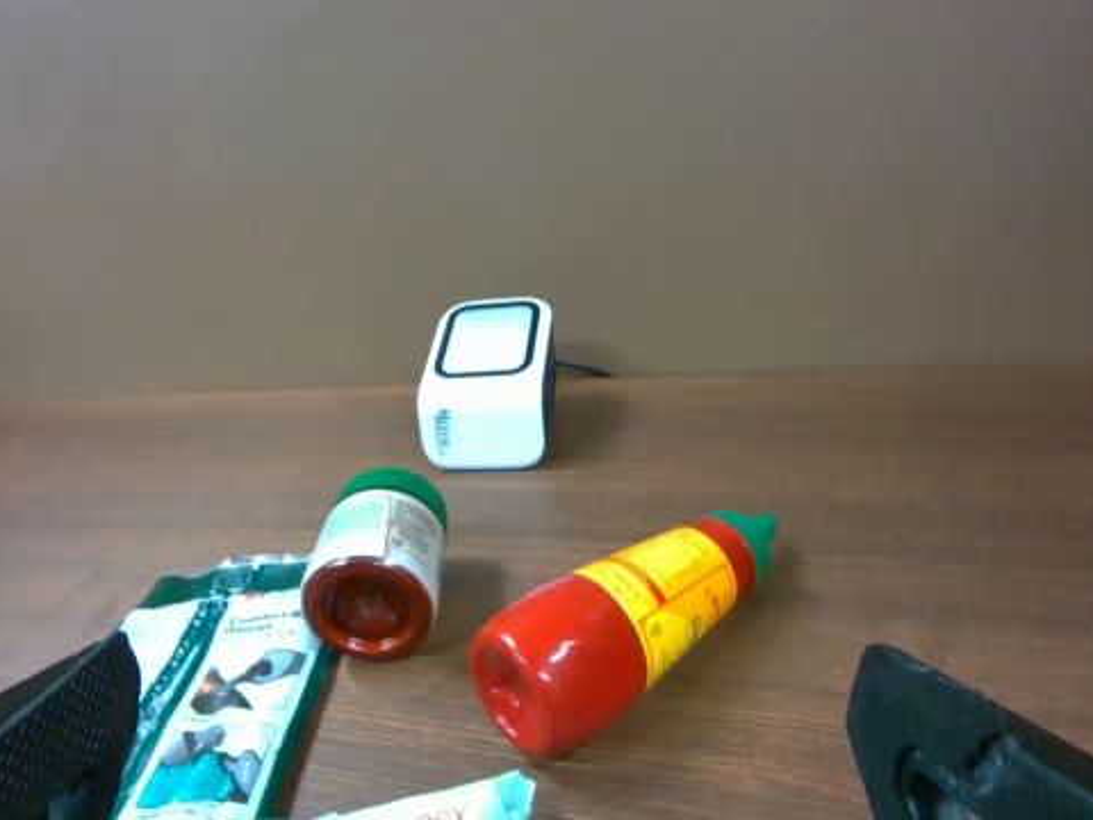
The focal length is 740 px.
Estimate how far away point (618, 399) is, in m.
0.590
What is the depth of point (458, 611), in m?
0.390
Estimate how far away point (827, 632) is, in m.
0.338
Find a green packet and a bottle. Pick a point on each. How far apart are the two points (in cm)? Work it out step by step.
Green packet: pixel (235, 661), depth ~ 35.7 cm
Bottle: pixel (574, 650), depth ~ 27.6 cm
Difference in the image plane ~ 15.9 cm
Depth difference = 35.7 - 27.6 = 8.1 cm
Straight-line distance = sqrt(difference in the image plane**2 + depth difference**2) = sqrt(15.9**2 + 8.1**2) = 17.8 cm
